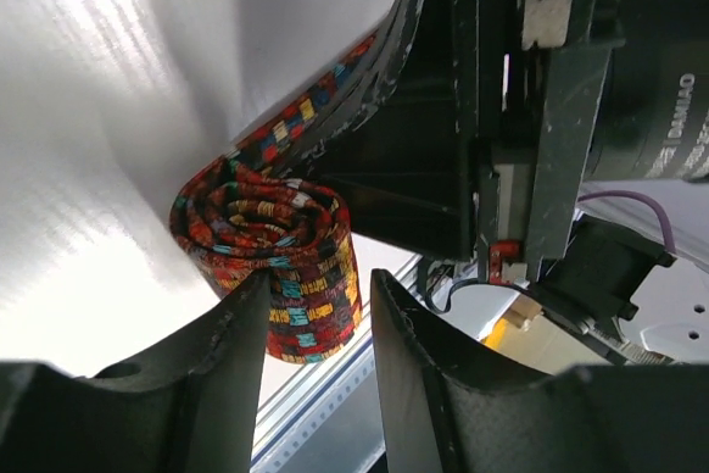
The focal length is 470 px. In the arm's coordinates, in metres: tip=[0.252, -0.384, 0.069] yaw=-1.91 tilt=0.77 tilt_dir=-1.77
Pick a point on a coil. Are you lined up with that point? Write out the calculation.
Coil: at (277, 246)
Spot straight below the gripper: (315, 271)
Gap right in the picture ~ -0.008 m
Gap up in the picture ~ 0.011 m
Picture right, in the arm's axes = (cos(yaw), sin(yaw)) = (cos(-1.91), sin(-1.91)) = (-0.333, -0.943)
Picture up, in the arm's axes = (-sin(yaw), cos(yaw)) = (0.943, -0.333)
Move = gap right * picture right + gap up * picture up = -0.008 * (-0.333, -0.943) + 0.011 * (0.943, -0.333) = (0.013, 0.004) m
New position = tip + move = (0.252, -0.384) + (0.013, 0.004) = (0.265, -0.380) m
Distance to move = sqrt(0.013**2 + 0.004**2) = 0.014 m
Lined up (within 0.02 m)? 0.014 < 0.02, so yes
